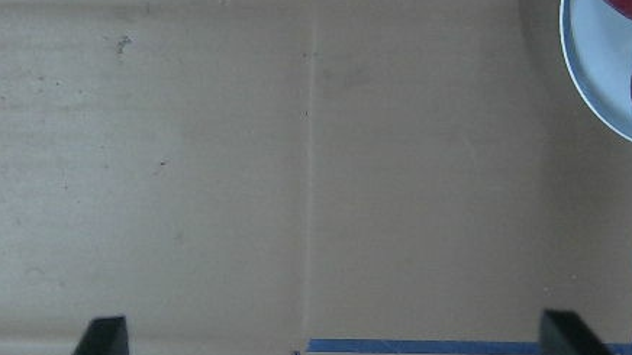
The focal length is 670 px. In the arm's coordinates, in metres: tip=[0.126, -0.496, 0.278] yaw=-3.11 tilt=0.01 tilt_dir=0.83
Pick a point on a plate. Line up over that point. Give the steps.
Plate: pixel (600, 42)
Where the gripper would land: (305, 132)
Offset right in the image: about 0.180 m
Offset up in the image: about 0.054 m
Image right, in the arm's axes = (cos(yaw), sin(yaw)) = (cos(-3.11), sin(-3.11)) = (-1.000, -0.032)
Image up, in the arm's axes = (-sin(yaw), cos(yaw)) = (0.032, -1.000)
Move = offset right * image right + offset up * image up = 0.180 * (-1.000, -0.032) + 0.054 * (0.032, -1.000) = (-0.178, -0.060) m
New position = tip + move = (0.126, -0.496) + (-0.178, -0.060) = (-0.052, -0.556) m
Length of the move = sqrt((-0.178)^2 + (-0.060)^2) = 0.188 m
Lined up already (within 0.02 m)? 0.188 >= 0.02, so no
